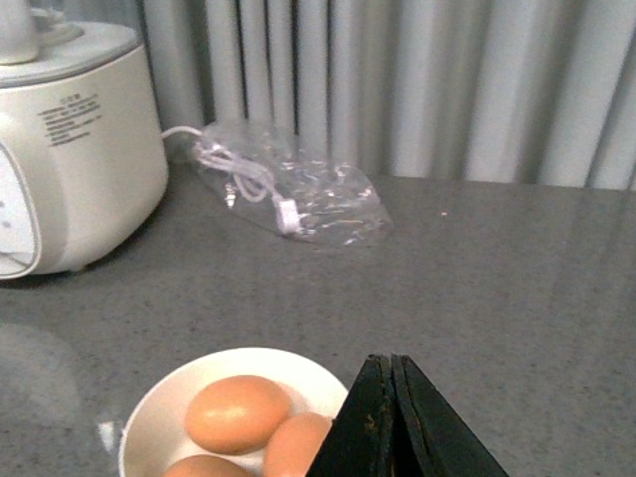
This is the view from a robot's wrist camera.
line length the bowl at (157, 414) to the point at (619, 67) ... 55.7 centimetres
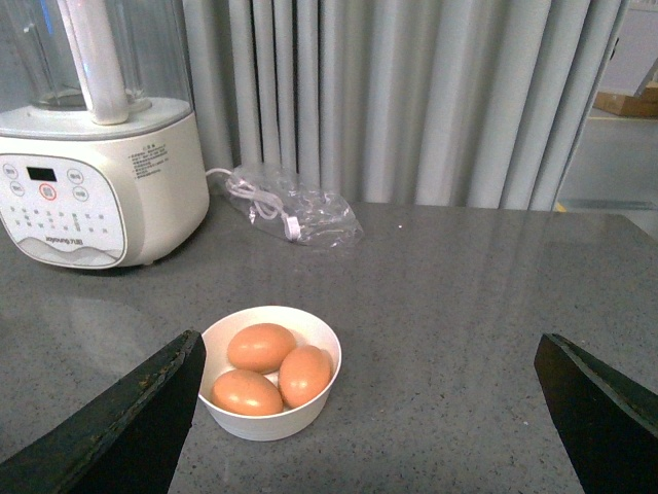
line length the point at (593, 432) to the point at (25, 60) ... 58.9 centimetres
